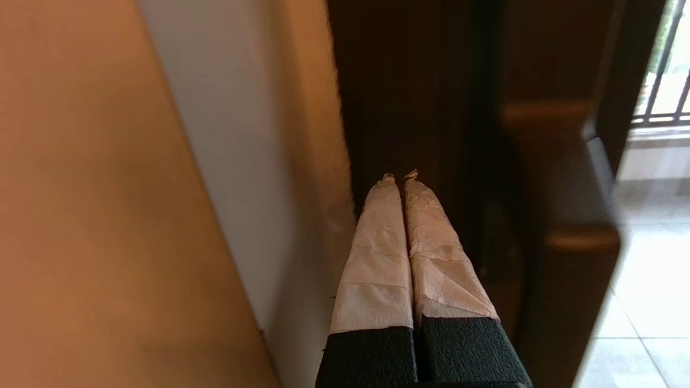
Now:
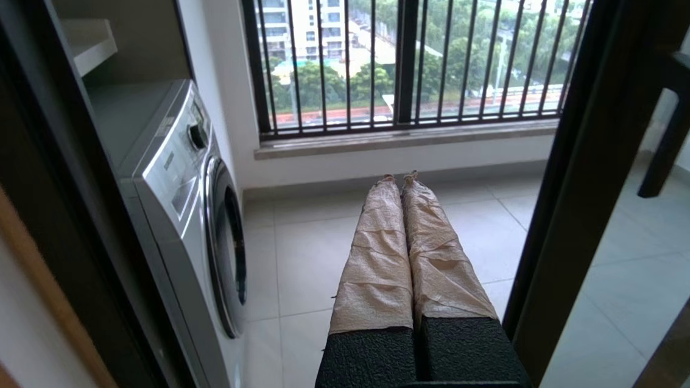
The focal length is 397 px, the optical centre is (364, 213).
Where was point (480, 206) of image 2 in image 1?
out of view
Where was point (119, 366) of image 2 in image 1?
out of view
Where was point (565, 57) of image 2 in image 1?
out of view
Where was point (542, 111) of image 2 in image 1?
out of view
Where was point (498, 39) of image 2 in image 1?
out of view
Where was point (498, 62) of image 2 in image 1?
out of view
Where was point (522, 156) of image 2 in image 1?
out of view
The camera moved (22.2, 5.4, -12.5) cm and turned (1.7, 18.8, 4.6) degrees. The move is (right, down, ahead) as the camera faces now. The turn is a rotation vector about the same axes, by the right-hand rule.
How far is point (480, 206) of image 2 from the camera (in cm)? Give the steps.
In image 1: out of view, so can't triangulate
Depth by eye ~ 217.6 cm
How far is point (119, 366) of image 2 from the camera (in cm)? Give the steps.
In image 1: out of view, so can't triangulate
Depth by eye ~ 39.0 cm
